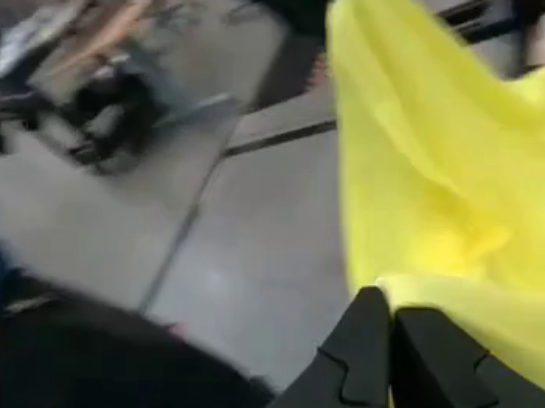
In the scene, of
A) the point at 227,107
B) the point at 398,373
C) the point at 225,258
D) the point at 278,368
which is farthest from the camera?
the point at 227,107

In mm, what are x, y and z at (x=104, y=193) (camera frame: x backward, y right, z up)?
(-3320, -1022, 62)

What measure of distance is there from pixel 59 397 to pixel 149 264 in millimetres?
1918

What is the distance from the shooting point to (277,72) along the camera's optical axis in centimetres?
293.2

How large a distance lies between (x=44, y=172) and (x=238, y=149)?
7.285ft

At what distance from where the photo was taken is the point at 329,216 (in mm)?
1859

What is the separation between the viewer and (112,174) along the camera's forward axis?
3.46 metres

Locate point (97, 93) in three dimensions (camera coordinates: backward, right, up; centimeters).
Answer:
(-335.5, -106.8, 67.9)

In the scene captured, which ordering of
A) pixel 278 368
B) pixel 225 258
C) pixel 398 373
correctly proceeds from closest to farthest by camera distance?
pixel 398 373
pixel 278 368
pixel 225 258

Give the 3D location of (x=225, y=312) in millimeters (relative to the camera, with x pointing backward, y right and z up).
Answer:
(-1881, -164, -400)

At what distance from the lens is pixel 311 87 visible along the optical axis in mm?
2576

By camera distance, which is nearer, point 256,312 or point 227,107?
point 256,312

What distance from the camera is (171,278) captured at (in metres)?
2.26

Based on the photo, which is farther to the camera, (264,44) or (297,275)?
(264,44)

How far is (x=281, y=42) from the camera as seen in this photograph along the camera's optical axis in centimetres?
313.6

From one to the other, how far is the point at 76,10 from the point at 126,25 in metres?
0.38

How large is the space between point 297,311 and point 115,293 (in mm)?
1140

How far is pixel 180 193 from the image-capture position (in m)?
2.71

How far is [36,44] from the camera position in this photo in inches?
111.68

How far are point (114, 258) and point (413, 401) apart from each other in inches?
108.60

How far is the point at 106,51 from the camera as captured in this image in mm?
2643

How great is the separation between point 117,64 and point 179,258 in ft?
5.05

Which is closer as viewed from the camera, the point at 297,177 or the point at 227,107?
the point at 297,177
